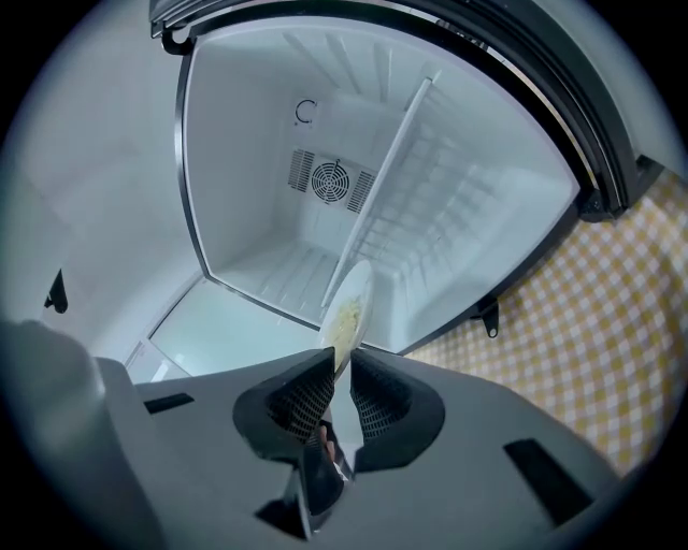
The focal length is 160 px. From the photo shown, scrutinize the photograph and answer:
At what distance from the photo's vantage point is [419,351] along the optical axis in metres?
0.322

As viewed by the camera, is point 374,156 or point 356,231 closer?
point 356,231

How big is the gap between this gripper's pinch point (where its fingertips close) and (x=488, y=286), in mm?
191

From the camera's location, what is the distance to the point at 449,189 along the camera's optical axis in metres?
0.267

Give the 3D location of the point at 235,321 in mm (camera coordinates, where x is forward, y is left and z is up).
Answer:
(1283, 984, -459)

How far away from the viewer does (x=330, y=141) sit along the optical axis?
10.30 inches

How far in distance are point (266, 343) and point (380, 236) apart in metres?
1.363

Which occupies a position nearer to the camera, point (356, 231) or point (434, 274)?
point (356, 231)

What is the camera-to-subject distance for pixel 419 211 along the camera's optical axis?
314 mm

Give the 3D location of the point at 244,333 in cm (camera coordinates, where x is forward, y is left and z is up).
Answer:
(124.7, 87.6, -54.8)

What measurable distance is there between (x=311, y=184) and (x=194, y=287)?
5.943ft

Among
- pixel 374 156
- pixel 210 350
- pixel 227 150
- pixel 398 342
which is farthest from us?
pixel 210 350

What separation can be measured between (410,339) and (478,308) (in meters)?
0.136

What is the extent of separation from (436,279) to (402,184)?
0.640 feet

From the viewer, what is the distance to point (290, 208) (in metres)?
0.377

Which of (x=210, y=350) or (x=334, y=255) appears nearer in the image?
(x=334, y=255)

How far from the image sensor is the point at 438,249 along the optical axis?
0.291 meters

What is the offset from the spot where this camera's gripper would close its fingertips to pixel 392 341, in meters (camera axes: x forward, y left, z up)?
(0.202, -0.106, -0.089)

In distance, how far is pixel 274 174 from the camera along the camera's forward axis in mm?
320

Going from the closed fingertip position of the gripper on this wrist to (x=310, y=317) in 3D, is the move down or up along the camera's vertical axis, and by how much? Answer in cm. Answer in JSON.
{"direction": "down", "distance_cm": 3.3}

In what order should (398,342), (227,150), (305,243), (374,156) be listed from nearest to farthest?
(227,150) < (374,156) < (398,342) < (305,243)

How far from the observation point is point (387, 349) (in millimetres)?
300

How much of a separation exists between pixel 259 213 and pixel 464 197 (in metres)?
0.431

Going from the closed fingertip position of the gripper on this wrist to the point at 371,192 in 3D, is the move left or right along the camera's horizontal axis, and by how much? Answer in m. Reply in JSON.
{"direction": "right", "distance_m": 0.036}

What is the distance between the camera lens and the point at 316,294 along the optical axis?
32.9cm

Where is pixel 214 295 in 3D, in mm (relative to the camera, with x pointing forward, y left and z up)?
(1355, 1290, -245)

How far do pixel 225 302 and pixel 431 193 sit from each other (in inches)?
69.70
